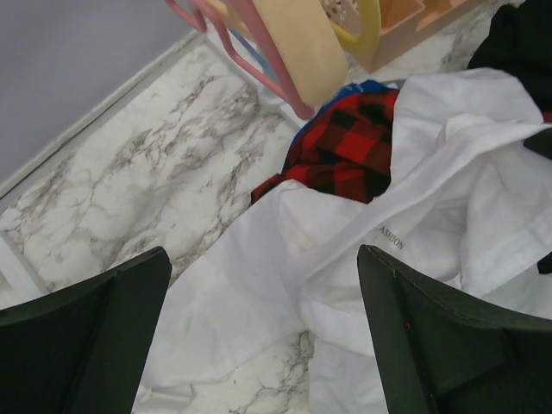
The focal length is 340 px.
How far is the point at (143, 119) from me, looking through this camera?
58.2 centimeters
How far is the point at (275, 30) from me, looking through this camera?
13.0 centimeters
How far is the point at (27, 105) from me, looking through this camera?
51.6 centimeters
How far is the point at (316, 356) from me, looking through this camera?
41.8 centimeters
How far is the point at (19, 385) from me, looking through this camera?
6.3 centimeters
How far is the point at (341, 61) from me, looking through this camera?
14.5 centimeters
